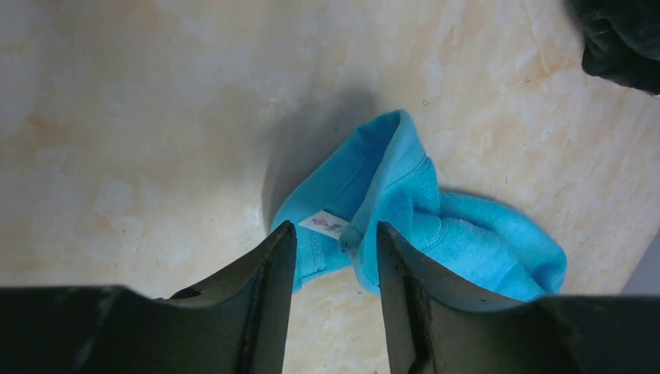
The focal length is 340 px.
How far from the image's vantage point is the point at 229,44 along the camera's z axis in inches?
5.55

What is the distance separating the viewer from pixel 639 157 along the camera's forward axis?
0.413 m

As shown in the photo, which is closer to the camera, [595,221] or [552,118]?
[552,118]

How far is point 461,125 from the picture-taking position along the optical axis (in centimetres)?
23.0

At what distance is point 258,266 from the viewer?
0.307 ft

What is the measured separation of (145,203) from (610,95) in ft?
1.308

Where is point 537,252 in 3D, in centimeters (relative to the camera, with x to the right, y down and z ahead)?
(20.1, 6.5, 33.2)

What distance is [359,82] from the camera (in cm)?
17.9

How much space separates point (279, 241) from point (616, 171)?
0.449 meters

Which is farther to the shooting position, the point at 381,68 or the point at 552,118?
the point at 552,118

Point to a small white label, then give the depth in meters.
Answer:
(325, 224), 0.178 meters

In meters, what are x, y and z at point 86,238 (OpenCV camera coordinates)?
(-0.106, 0.022, 0.142)

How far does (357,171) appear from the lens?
0.547 ft

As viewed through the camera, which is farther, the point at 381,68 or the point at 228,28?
the point at 381,68

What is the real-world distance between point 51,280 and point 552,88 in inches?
13.42

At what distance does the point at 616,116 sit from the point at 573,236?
14.6cm

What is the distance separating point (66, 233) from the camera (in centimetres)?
13.7

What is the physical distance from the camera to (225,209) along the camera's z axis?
16.8 cm
